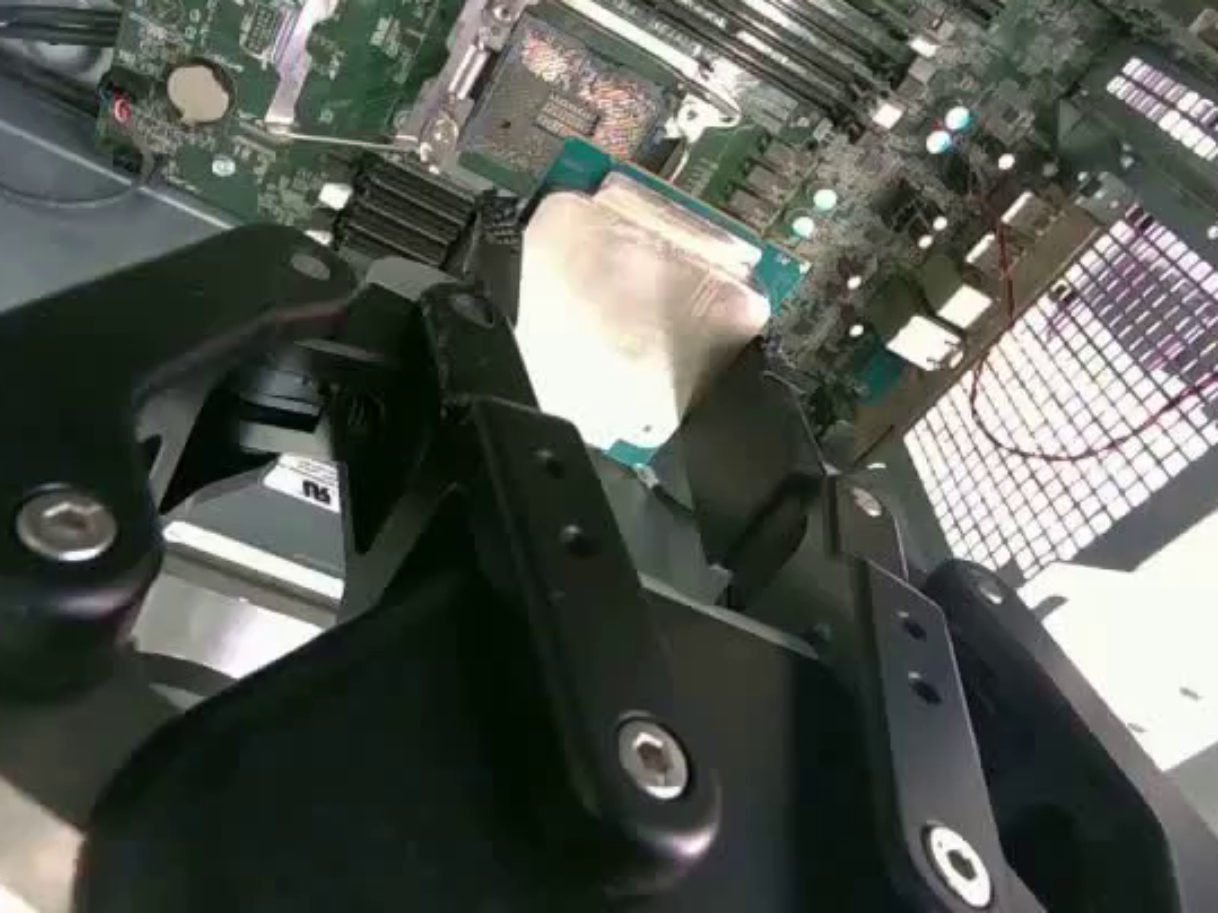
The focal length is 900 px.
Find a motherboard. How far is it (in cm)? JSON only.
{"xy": [819, 37], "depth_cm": 28.7}
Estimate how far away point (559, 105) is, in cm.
29.9
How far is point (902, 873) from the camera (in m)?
0.065
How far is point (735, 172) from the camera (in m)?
0.316
